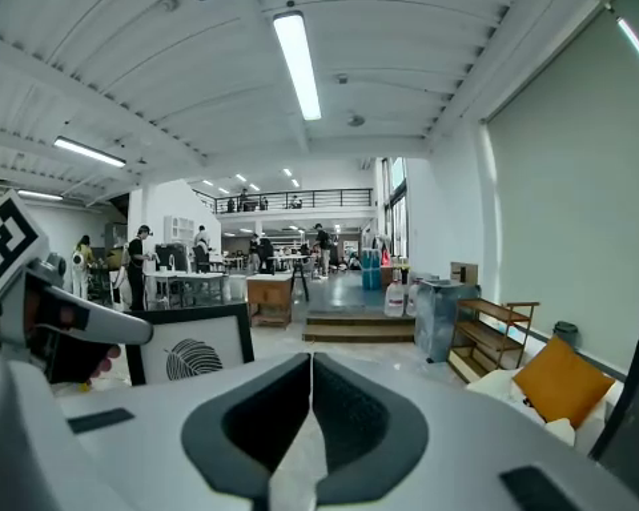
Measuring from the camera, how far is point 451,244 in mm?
2320

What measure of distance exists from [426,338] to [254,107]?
3231 mm

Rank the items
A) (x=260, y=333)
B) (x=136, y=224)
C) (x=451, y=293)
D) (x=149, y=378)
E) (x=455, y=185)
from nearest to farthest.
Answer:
(x=149, y=378) → (x=451, y=293) → (x=455, y=185) → (x=260, y=333) → (x=136, y=224)

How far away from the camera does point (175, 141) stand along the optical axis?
2.390 metres

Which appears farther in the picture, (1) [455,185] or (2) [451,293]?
(1) [455,185]

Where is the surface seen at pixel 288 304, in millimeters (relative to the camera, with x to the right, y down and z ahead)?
(-463, 719, 2906)

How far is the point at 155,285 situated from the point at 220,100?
3672 millimetres

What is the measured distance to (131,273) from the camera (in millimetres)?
2706

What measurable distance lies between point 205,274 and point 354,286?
124.60 inches

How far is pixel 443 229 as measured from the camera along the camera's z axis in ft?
8.273

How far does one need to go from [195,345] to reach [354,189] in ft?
19.453

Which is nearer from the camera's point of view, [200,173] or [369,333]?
[369,333]

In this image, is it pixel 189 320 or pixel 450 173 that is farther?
pixel 450 173

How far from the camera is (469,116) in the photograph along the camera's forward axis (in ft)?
5.450

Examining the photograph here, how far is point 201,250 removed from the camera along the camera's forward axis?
152.44 inches

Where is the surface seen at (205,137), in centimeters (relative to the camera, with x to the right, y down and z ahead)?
(-167.8, -175.8, 251.5)

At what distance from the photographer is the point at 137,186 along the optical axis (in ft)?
10.879

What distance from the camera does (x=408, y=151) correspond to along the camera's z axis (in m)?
2.754

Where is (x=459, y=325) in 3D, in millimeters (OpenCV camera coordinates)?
(1314, 647, 1608)

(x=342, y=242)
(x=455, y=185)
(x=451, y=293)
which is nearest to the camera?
(x=451, y=293)

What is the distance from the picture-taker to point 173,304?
10.853ft

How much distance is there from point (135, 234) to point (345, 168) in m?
5.708

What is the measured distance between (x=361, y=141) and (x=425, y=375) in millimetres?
3102
